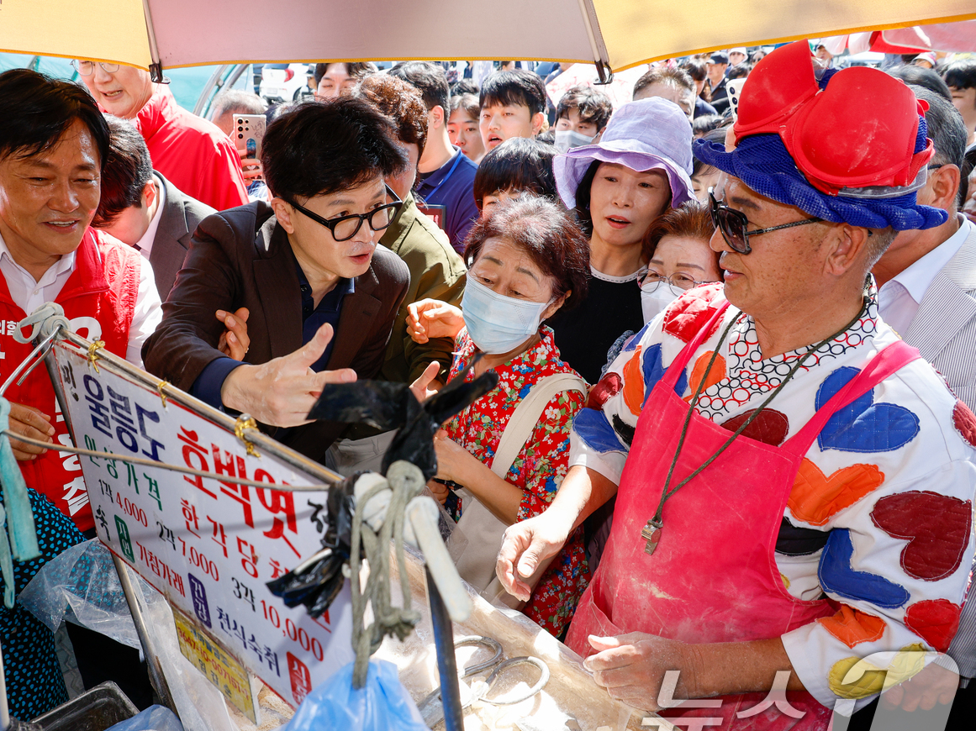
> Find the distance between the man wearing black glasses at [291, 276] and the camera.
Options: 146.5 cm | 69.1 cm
146.5 cm
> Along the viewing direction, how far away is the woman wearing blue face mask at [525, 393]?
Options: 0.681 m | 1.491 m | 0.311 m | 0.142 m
1.491 m
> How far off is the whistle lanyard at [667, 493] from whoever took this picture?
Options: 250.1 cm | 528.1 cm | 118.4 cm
118.4 cm
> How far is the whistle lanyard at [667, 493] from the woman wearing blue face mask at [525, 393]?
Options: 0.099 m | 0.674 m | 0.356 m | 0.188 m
0.356 m
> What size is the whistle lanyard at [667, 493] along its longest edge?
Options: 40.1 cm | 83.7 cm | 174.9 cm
40.1 cm
